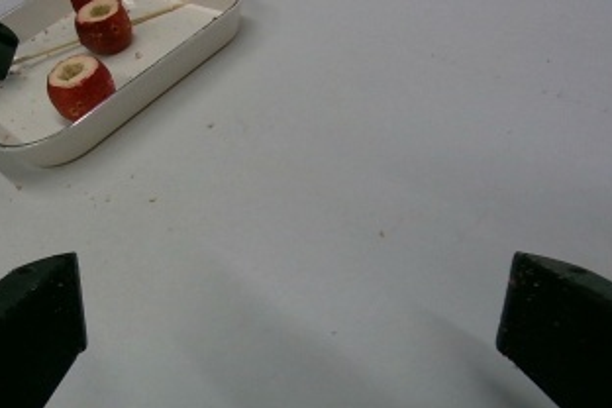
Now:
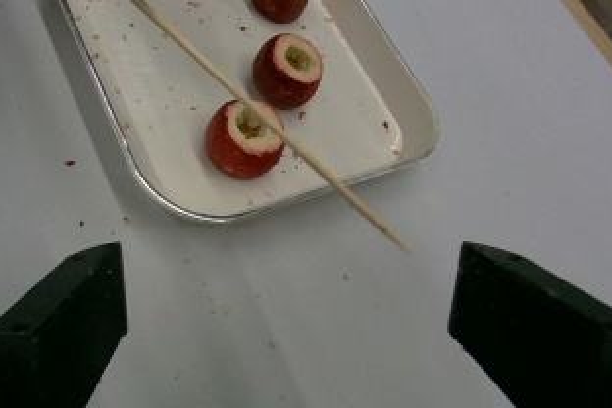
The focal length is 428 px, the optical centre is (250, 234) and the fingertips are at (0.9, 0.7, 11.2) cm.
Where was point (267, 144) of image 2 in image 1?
[84, 73]
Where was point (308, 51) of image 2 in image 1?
[108, 3]
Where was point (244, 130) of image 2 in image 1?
[66, 77]
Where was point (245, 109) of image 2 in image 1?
[65, 65]
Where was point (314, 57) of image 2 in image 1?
[112, 3]
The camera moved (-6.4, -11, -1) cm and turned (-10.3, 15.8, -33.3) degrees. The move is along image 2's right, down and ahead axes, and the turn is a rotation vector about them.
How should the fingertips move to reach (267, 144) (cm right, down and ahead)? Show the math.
In image 1: (84, 73)
Lens distortion: small
Without the rotation = (84, 73) rotated by (10.3, -15.8, 33.3) degrees = (86, -171)
Disparity in y = -171 - 144 = -315 px
Pixels from centre = -171 - 234 = -405 px
Depth = (focal length * move down - pixels from centre * move ahead) / disparity = (428 * (-11) - (-405) * (-1)) / (-315) = (-4708 - 405) / (-315) = -5113 / (-315) = 16.2 cm
Right of the camera = (x - centre x) * depth / focal length = (267 - 250) * 16.2 / 428 = 0.6 cm
Down from the camera = (y - centre y) * depth / focal length = (144 - 234) * 16.2 / 428 = -3.4 cm
From the fingertips = (right, down, depth) - fingertips = (0.6, -3.4, 16.2) - (0.9, 0.7, 11.2) = (-0.3, -4.1, 5.0) cm
Between the fingers? no
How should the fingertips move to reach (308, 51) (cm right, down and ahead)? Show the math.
In image 1: (108, 3)
Lens distortion: small
Without the rotation = (108, 3) rotated by (10.3, -15.8, 33.3) degrees = (160, -226)
Disparity in y = -226 - 51 = -277 px
Pixels from centre = -226 - 234 = -460 px
Depth = (focal length * move down - pixels from centre * move ahead) / disparity = (428 * (-11) - (-460) * (-1)) / (-277) = (-4708 - 460) / (-277) = -5168 / (-277) = 18.7 cm
Right of the camera = (x - centre x) * depth / focal length = (308 - 250) * 18.7 / 428 = 2.5 cm
Down from the camera = (y - centre y) * depth / focal length = (51 - 234) * 18.7 / 428 = -8.0 cm
From the fingertips = (right, down, depth) - fingertips = (2.5, -8.0, 18.7) - (0.9, 0.7, 11.2) = (1.6, -8.7, 7.5) cm
Between the fingers? no
